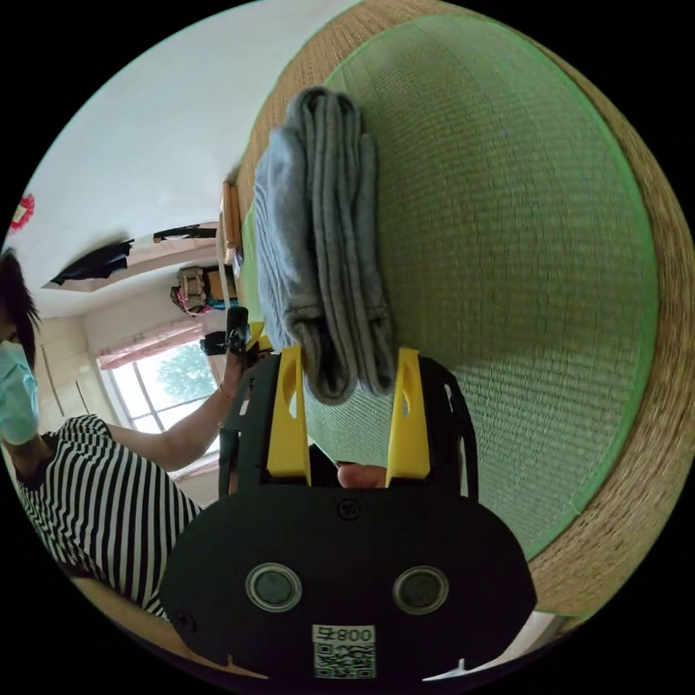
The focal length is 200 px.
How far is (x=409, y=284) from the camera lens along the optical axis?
13.9 cm

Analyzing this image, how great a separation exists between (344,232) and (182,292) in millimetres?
2429

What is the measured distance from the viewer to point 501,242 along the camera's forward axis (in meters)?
0.08

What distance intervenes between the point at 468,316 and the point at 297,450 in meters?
0.12

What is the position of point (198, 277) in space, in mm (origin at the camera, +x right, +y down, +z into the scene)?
(-1584, -804, 1695)

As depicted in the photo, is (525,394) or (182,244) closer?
(525,394)

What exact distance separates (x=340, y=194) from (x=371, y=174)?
0.113 ft

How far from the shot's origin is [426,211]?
0.353 ft

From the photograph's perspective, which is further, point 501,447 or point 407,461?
point 501,447

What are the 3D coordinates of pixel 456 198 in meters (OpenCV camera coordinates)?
(0.063, -0.092, 0.089)

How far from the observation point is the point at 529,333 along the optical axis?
0.264 ft

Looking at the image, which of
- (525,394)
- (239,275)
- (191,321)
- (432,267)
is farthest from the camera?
(191,321)

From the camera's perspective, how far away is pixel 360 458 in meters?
0.27

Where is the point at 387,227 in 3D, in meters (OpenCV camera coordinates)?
(0.030, -0.097, 0.137)

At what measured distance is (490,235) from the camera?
3.25 inches

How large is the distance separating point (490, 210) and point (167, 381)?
3750 mm

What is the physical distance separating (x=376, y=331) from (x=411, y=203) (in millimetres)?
97

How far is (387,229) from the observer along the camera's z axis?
0.451 ft

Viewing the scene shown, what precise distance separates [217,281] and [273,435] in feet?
8.20

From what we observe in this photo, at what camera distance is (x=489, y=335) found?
0.10 meters

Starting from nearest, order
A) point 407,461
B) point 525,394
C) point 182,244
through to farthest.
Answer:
1. point 407,461
2. point 525,394
3. point 182,244

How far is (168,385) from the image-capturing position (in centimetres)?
241.6

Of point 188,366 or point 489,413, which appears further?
point 188,366
